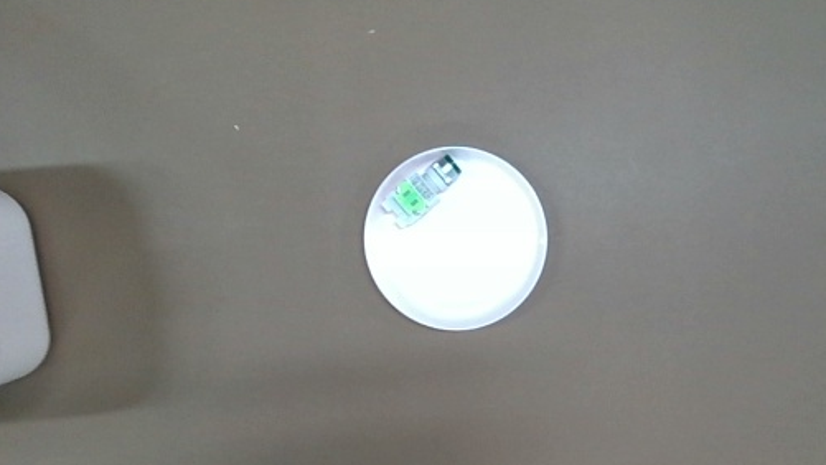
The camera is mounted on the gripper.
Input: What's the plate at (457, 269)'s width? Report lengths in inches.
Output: 7.3 inches
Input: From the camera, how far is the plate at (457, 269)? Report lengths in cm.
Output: 66.1 centimeters
